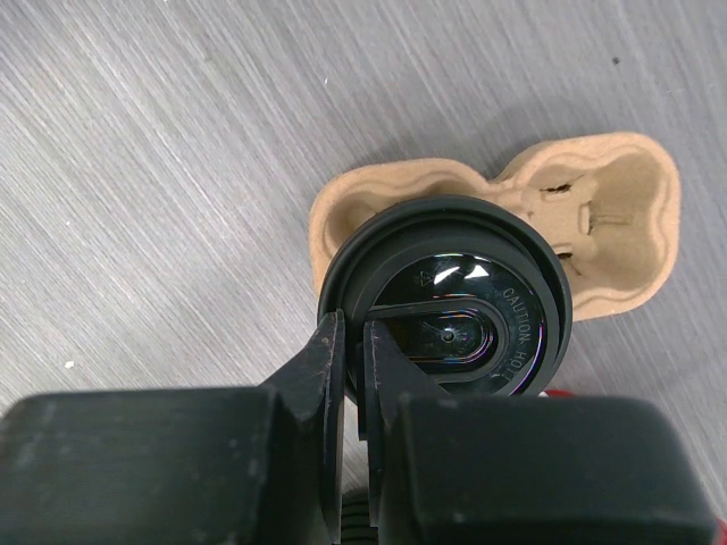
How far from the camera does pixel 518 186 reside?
0.797ft

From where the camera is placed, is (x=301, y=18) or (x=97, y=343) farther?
(x=97, y=343)

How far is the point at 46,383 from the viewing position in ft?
0.983

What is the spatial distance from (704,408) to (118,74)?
0.500 m

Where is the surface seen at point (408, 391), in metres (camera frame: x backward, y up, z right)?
(-0.083, -0.022, 0.008)

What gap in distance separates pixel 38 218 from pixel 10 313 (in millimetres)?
67

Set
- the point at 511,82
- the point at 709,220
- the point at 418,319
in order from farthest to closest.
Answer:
1. the point at 709,220
2. the point at 511,82
3. the point at 418,319

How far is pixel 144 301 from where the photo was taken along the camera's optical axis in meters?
0.295

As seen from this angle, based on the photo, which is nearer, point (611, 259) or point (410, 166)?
point (410, 166)

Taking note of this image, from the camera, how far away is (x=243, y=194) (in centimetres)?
28.7

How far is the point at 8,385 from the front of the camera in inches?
11.70

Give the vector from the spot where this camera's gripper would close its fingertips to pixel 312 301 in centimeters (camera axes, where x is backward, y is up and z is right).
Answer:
(-15.9, -0.2, -3.3)

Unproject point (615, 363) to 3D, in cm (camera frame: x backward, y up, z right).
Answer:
(-34.8, -7.2, 19.7)

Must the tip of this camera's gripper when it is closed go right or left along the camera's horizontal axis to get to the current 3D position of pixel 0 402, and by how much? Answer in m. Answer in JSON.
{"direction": "left", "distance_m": 0.025}

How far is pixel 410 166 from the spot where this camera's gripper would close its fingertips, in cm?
11.3

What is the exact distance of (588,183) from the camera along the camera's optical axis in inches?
10.75

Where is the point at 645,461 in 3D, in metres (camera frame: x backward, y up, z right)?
(-0.031, -0.013, 0.020)

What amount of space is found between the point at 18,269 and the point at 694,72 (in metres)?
0.469

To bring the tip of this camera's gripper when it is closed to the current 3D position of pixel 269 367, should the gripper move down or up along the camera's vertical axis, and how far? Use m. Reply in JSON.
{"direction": "down", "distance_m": 0.050}

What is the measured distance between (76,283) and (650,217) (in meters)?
0.358

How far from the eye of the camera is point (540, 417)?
33 millimetres

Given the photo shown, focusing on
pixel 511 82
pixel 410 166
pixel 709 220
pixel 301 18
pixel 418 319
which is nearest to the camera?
pixel 418 319

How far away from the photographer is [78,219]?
27.9cm

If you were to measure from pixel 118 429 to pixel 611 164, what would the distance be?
282 mm

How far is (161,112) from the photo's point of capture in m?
0.271

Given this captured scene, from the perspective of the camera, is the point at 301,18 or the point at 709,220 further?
the point at 709,220

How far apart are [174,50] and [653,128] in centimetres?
32.2
